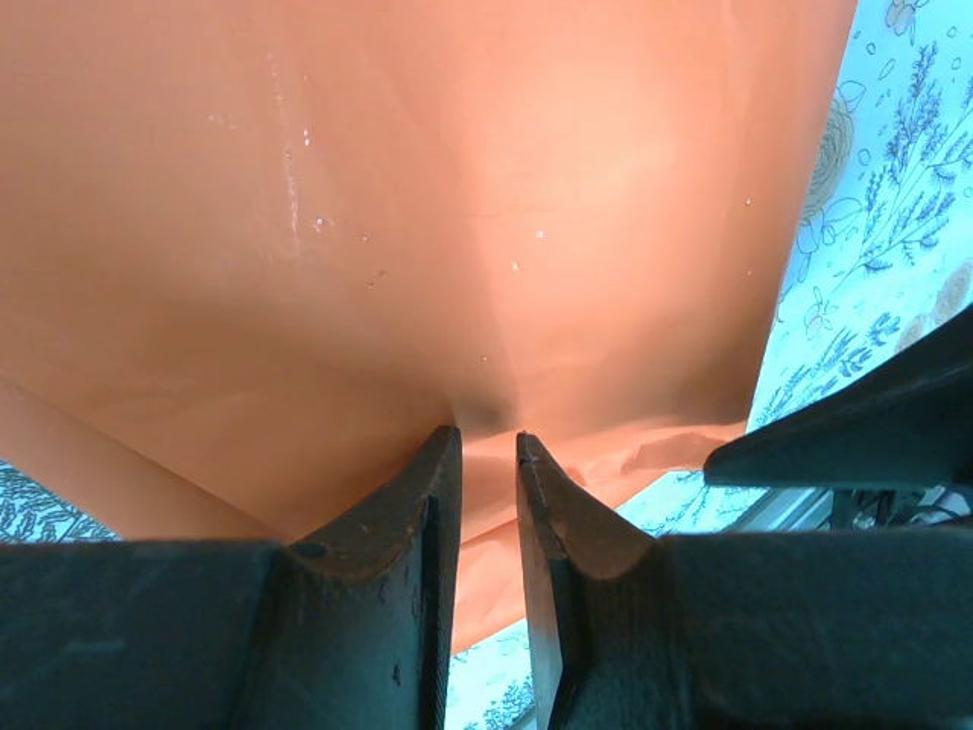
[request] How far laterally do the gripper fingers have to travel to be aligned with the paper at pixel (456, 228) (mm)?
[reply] That's 6 mm left.
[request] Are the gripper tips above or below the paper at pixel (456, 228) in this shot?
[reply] In the shot, the gripper tips are below the paper at pixel (456, 228).
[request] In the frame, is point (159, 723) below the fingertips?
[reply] Yes.
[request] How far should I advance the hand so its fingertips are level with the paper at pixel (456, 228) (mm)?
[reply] 17 mm from the fingertips.
